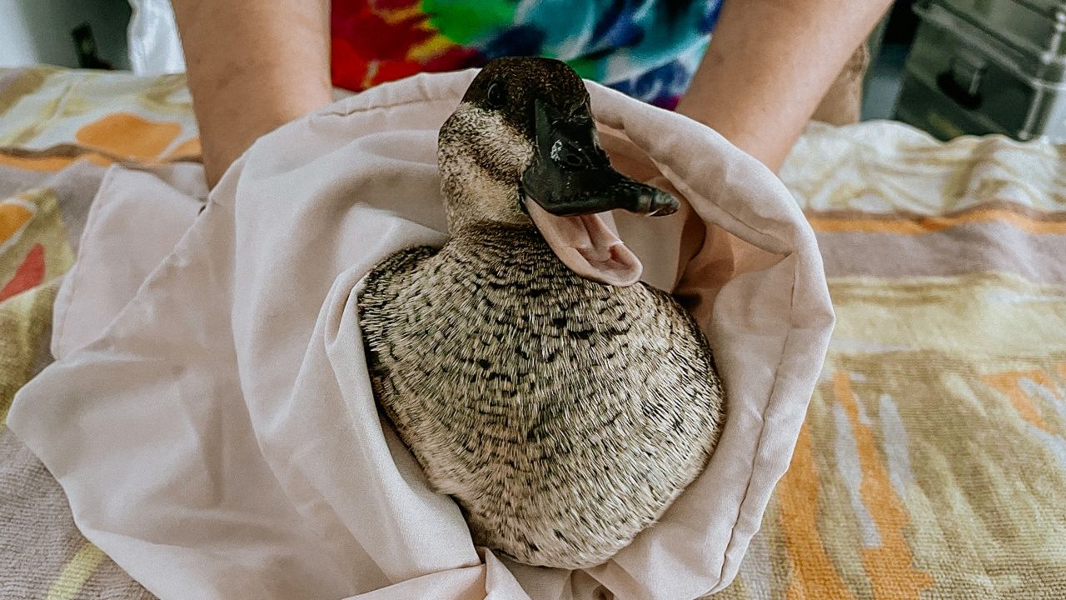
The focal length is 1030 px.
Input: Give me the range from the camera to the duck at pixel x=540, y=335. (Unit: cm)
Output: 45.8 centimetres.
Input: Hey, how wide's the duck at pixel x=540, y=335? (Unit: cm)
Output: 14.2 centimetres.
